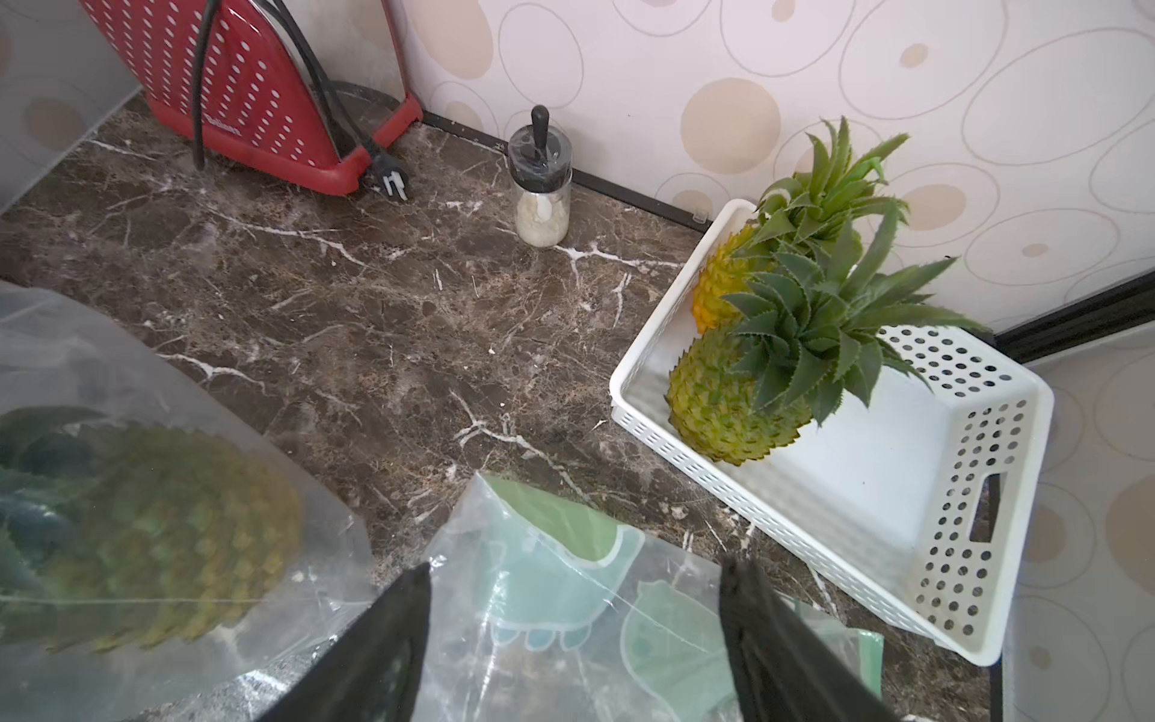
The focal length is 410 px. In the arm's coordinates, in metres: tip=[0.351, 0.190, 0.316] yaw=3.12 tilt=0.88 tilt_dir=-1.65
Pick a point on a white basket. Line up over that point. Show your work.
White basket: at (937, 563)
Where the gripper would land: (550, 560)
Offset right in the picture ≈ 0.350 m
Offset up in the picture ≈ 0.003 m
Picture right, in the arm's axes = (cos(yaw), sin(yaw)) = (cos(3.12), sin(3.12)) = (-1.000, 0.022)
Picture up, in the arm's axes = (-sin(yaw), cos(yaw)) = (-0.022, -1.000)
Move = offset right × picture right + offset up × picture up = 0.350 × (-1.000, 0.022) + 0.003 × (-0.022, -1.000) = (-0.350, 0.005) m
Target = tip + move = (0.351, 0.190) + (-0.350, 0.005) = (0.001, 0.195) m
Length of the move = √((-0.350)² + 0.005²) = 0.350 m
Lined up already (within 0.02 m)? 0.350 ≥ 0.02, so no
